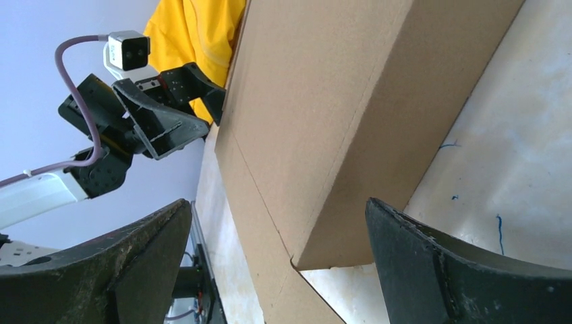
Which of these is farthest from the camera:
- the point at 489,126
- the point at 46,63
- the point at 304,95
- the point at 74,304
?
the point at 46,63

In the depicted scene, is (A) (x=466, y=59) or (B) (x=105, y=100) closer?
(A) (x=466, y=59)

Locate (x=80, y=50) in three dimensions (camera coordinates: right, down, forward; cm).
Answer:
(-47.8, -26.4, 67.0)

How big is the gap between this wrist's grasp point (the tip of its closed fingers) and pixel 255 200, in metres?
0.092

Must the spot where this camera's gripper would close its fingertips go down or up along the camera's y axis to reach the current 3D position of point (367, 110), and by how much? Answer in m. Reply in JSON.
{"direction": "up", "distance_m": 0.045}

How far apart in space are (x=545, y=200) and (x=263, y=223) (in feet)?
0.532

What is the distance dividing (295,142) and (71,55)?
2.410ft

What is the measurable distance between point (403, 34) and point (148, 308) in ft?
0.473

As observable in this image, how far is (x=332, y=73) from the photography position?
160 millimetres

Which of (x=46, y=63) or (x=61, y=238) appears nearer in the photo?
(x=46, y=63)

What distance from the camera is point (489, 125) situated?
14.0cm

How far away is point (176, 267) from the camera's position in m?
0.127

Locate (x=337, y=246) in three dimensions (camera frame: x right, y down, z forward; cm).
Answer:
(3.1, 4.9, 17.5)

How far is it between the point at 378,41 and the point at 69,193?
479 millimetres

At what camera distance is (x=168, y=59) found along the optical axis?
678 mm

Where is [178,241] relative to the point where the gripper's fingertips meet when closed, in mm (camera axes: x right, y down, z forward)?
(-44, 14, -20)

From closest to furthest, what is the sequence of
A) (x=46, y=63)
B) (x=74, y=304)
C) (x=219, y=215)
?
1. (x=74, y=304)
2. (x=219, y=215)
3. (x=46, y=63)

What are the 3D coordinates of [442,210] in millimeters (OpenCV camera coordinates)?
(85, 26, 158)

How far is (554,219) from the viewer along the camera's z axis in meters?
0.114

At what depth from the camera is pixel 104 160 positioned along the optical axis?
16.46 inches

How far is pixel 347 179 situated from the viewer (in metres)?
0.151

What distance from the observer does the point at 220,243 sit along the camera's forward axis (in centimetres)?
55.1

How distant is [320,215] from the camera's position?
157 mm

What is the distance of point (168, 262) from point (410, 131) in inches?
5.07

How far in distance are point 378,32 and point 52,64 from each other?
31.30 inches

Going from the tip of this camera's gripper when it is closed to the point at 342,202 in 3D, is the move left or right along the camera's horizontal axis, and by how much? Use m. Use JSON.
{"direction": "right", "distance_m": 0.035}

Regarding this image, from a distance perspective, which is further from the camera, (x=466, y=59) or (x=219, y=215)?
(x=219, y=215)
